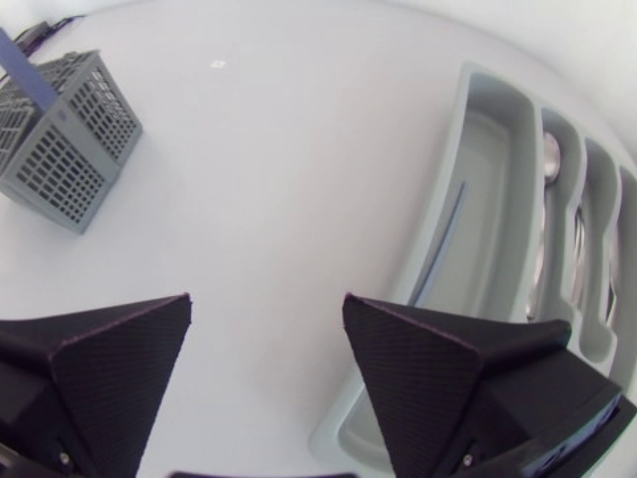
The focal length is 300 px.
Prompt: distance from camera to the thin bluish utensil located at column 439, row 246?
Response: Roughly 22.8 centimeters.

Prompt: distance from camera to point column 15, row 255?
Response: Roughly 22.3 centimeters.

Prompt: distance from camera to point column 360, row 316?
Response: Roughly 9.7 centimeters.

Prompt: distance from camera to point column 201, row 238?
Response: Roughly 23.3 centimeters.

Prompt: distance from camera to point column 303, row 306?
Response: Roughly 21.3 centimeters.

Prompt: distance from camera to point column 186, row 276?
Response: Roughly 22.0 centimeters.

Prompt: Please tell me the depth of point column 41, row 303 as seen from the camera.
Response: I'd say 20.4 centimeters.

